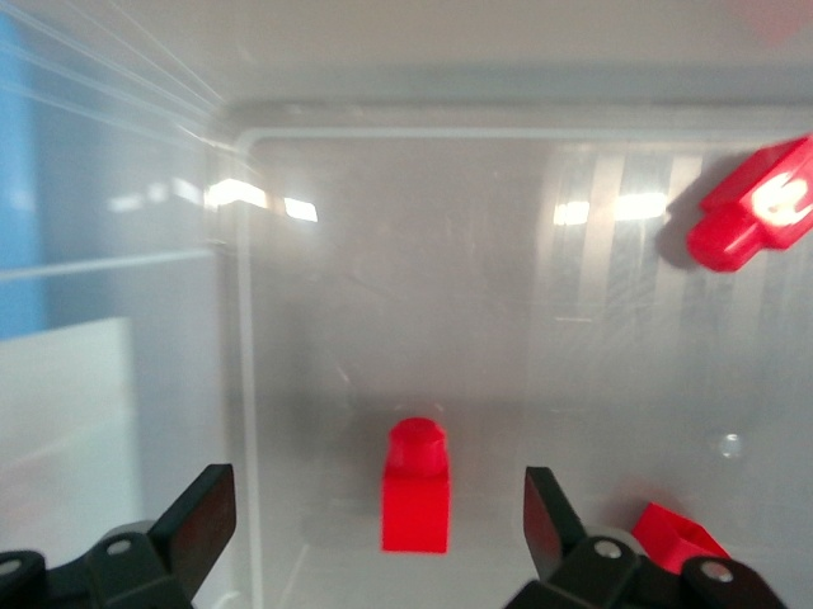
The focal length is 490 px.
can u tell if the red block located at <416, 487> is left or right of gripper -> right
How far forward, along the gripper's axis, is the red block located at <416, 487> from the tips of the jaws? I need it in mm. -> 54
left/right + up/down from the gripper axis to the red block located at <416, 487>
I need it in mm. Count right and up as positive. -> 13, -22
